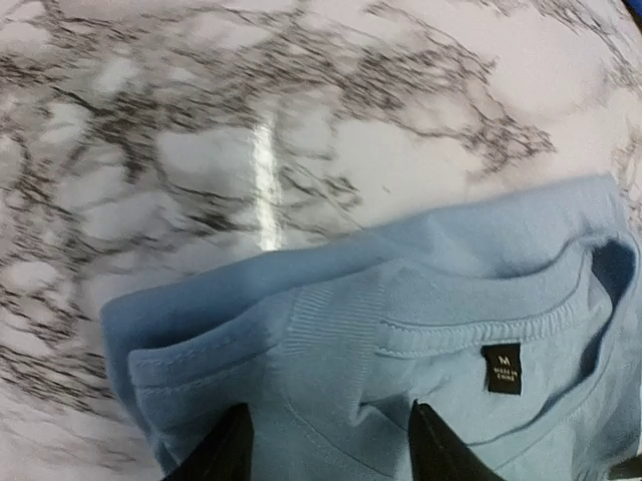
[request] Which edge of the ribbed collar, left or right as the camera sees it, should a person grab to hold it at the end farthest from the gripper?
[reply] right
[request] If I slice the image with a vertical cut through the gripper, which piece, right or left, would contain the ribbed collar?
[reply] right
